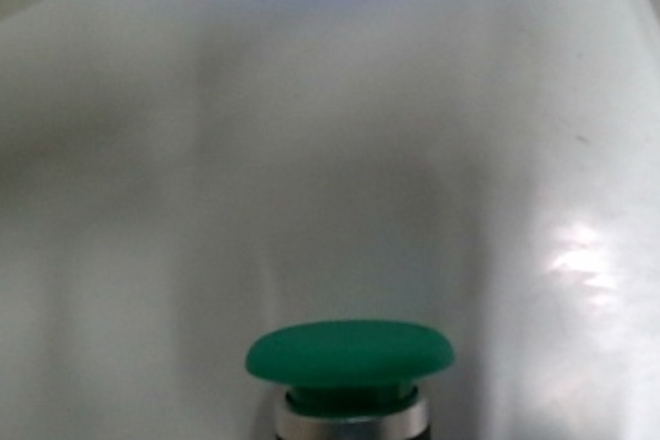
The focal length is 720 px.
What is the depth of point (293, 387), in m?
0.143
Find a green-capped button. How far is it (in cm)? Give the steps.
Location: (342, 366)
Edges: (248, 367), (442, 367)
Size in the image = 442 − 248 = 194 px
Physical size ≈ 3.8 cm
Distance from the camera = focal length × physical size ÷ size in the image = 720 × 3.8 ÷ 194 = 14.1 cm
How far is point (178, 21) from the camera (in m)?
0.159
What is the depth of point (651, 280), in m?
0.162
